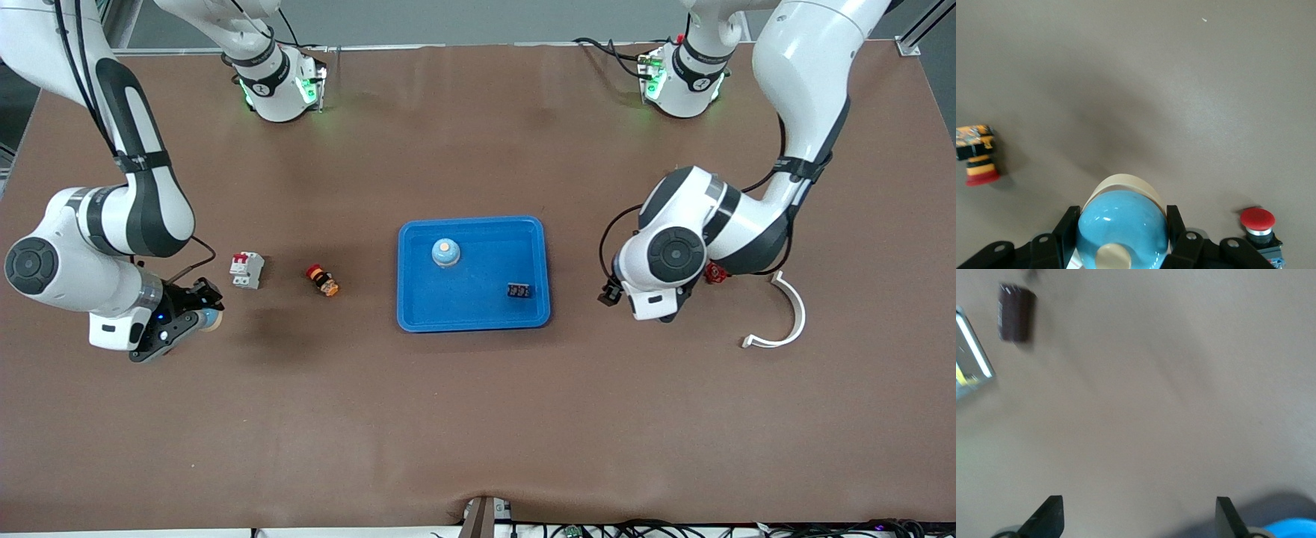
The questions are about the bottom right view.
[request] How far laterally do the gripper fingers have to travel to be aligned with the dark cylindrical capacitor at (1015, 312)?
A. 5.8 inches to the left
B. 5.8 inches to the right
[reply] A
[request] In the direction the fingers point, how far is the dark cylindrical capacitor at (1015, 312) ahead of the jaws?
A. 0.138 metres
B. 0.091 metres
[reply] A
